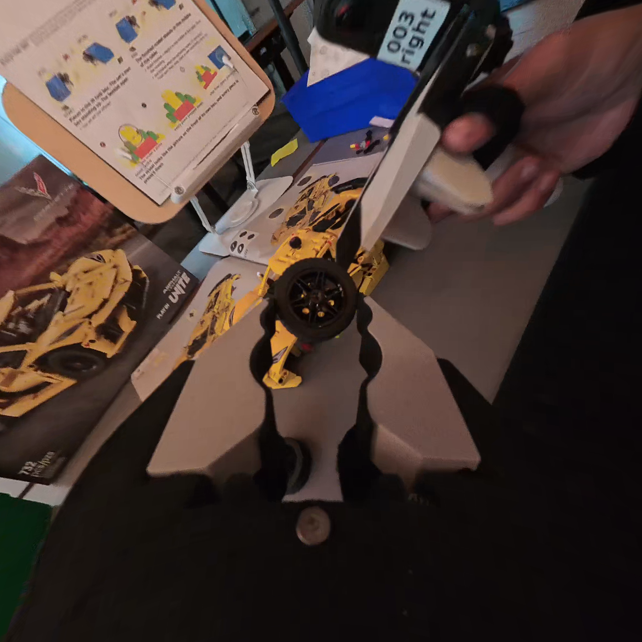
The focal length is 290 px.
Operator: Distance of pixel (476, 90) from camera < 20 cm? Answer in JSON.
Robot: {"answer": true}
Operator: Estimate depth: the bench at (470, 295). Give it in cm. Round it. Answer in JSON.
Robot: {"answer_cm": 25}
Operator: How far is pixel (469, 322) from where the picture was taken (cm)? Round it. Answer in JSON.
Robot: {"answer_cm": 24}
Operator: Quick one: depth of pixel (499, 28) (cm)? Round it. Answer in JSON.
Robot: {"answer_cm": 18}
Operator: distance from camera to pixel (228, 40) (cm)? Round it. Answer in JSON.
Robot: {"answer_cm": 48}
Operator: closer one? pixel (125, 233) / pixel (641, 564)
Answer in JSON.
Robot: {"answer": "pixel (641, 564)"}
